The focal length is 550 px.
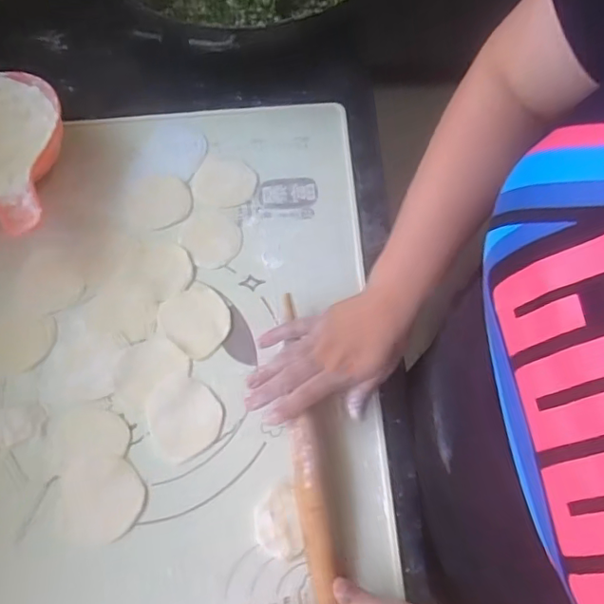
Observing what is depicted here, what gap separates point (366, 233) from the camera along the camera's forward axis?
1.887 feet

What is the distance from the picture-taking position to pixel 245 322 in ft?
1.756

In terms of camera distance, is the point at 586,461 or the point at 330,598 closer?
the point at 586,461

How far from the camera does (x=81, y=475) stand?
1.572 ft

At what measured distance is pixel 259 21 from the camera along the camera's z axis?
663 millimetres

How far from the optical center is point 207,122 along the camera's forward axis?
2.095 ft

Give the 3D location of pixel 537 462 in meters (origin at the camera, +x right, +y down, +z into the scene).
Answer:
(0.099, 0.067, 0.232)

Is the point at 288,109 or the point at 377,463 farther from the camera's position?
the point at 288,109

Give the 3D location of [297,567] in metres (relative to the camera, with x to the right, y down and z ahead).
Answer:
(-0.003, 0.213, 0.444)

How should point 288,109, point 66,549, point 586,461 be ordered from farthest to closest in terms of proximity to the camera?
point 288,109, point 66,549, point 586,461

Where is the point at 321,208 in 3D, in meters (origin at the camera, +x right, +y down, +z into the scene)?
(0.021, -0.099, 0.586)

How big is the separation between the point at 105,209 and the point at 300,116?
243mm

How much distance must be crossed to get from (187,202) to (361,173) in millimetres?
193

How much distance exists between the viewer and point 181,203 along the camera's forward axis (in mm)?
593

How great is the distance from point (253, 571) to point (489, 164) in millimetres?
363

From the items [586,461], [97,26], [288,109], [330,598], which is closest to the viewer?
[586,461]

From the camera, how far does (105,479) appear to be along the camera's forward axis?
18.78 inches

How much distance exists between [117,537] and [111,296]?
22.4cm

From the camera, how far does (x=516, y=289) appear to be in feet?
0.795

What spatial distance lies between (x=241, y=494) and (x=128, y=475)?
0.100 metres

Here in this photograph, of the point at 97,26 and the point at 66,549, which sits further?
the point at 97,26

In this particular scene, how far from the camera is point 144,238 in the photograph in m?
0.581

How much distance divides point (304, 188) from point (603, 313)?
16.68 inches
